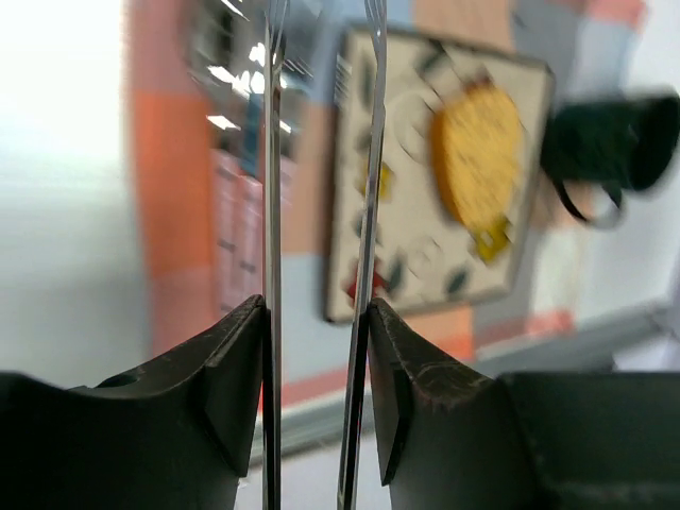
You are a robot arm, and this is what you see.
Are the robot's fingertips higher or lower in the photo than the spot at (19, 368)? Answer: higher
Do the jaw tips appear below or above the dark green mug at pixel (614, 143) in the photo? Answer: below
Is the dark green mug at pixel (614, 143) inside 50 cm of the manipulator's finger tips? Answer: yes
